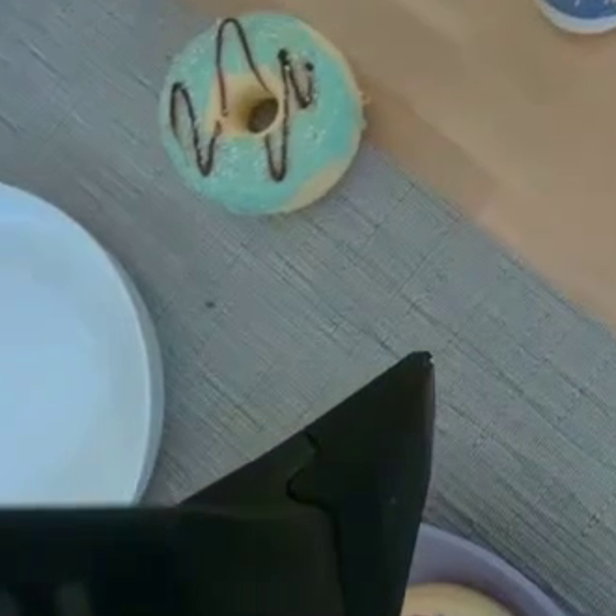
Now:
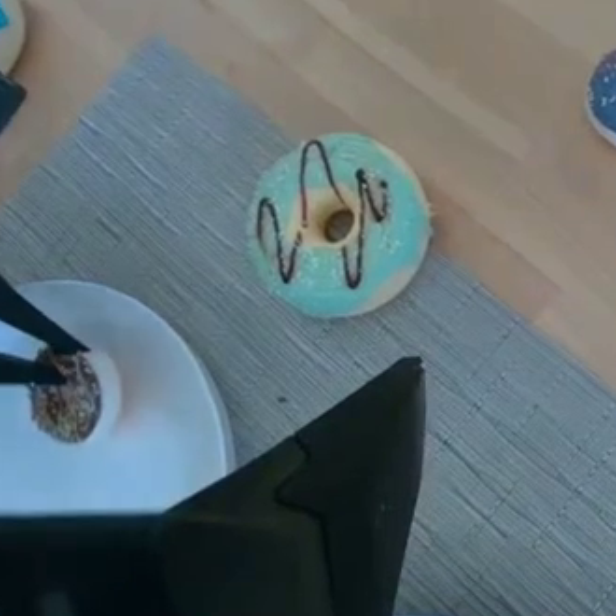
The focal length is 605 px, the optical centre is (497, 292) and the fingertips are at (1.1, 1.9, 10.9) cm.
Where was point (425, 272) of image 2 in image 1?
[357, 166]
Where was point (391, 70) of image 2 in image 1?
out of view
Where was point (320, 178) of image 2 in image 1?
[238, 61]
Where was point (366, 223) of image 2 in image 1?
[291, 110]
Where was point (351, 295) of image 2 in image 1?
[277, 190]
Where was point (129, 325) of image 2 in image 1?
[35, 226]
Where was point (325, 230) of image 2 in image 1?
[248, 120]
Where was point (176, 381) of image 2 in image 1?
[92, 287]
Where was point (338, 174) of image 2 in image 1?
[259, 56]
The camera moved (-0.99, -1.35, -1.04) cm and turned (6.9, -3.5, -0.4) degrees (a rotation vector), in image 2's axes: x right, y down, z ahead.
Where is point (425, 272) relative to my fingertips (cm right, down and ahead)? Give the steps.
Match in image 1: (357, 166)
Lens distortion: small
Corrected for the turn = (357, 166) rotated by (-6.9, 3.5, 0.4) degrees = (398, 241)
Shift in y = 241 - 272 = -31 px
Pixels from centre = 241 - 292 = -51 px
Depth = (focal length × move down - pixels from centre × move ahead) / shift = (605 × (-1.35) - (-51) × (-1.04)) / (-31) = (-816.75 - 53.04) / (-31) = -869.79 / (-31) = 28.1 cm
Right of the camera = (x - centre x) × depth / focal length = (425 - 497) × 28.1 / 605 = -3.3 cm
Down from the camera = (y - centre y) × depth / focal length = (272 - 292) × 28.1 / 605 = -0.9 cm
Offset = (right, down, depth) - fingertips = (-3.3, -0.9, 28.1) - (1.1, 1.9, 10.9) = (-4.4, -2.8, 17.2) cm
Between the fingers? no
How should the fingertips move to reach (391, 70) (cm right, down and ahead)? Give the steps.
Match in image 1: out of view, so can't triangulate
Depth by eye ≈ 30.1 cm
Right of the camera = (x - centre x) × depth / focal length = (391 - 497) × 30.1 / 605 = -5.3 cm
Down from the camera = (y - centre y) × depth / focal length = (70 - 292) × 30.1 / 605 = -11.0 cm
Offset = (right, down, depth) - fingertips = (-5.3, -11.0, 30.1) - (1.1, 1.9, 10.9) = (-6.4, -12.9, 19.2) cm
Between the fingers? no
